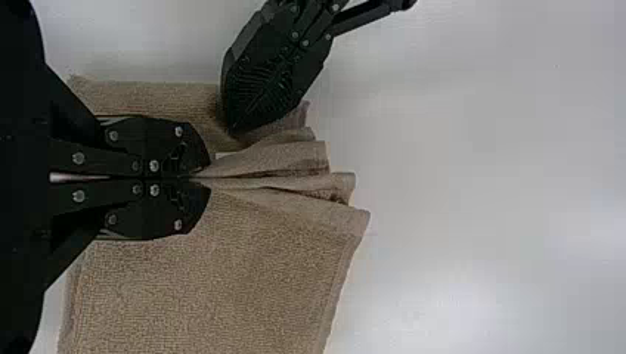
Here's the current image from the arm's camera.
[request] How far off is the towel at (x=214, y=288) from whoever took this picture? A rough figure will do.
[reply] 24 cm
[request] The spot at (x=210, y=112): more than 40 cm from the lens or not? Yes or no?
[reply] no
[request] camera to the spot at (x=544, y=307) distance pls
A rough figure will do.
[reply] 37 cm
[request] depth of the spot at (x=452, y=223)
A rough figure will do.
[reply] 33 cm
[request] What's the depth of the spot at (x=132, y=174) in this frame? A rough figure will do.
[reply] 15 cm
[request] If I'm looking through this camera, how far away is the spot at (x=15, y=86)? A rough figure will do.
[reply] 10 cm
